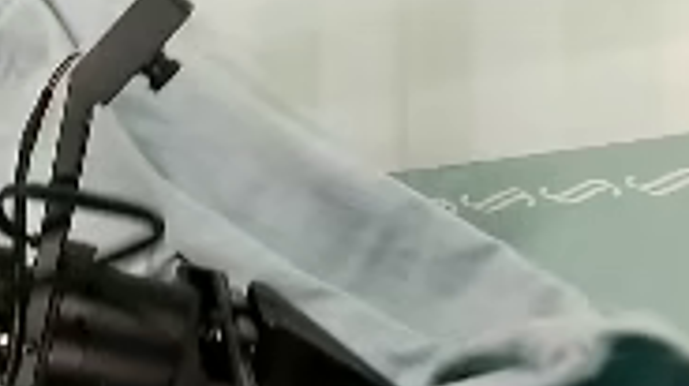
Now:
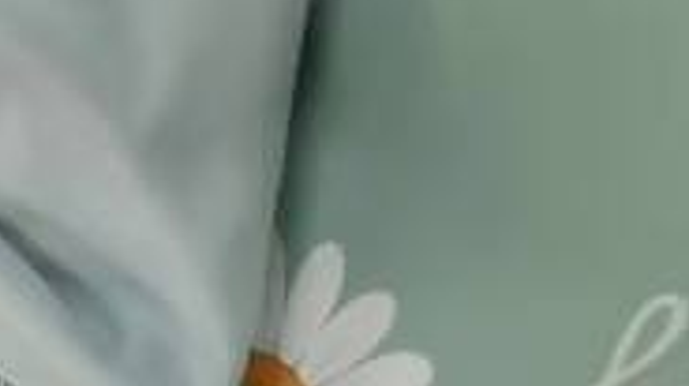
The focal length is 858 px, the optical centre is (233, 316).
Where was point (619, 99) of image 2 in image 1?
[473, 286]
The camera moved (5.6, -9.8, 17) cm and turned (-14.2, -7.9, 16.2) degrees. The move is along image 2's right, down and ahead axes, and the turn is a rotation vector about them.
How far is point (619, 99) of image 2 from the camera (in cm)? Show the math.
Match in image 1: (473, 286)
Lens distortion: small
Without the rotation = (473, 286) rotated by (14.2, 7.9, -16.2) degrees = (570, -30)
Shift in y = -30 - 99 = -129 px
Pixels from centre = -30 - 316 = -346 px
Depth = (focal length × move down - pixels from centre × move ahead) / shift = (858 × (-9.8) - (-346) × 17) / (-129) = (-8408.4 - (-5882)) / (-129) = -2526.4 / (-129) = 19.6 cm
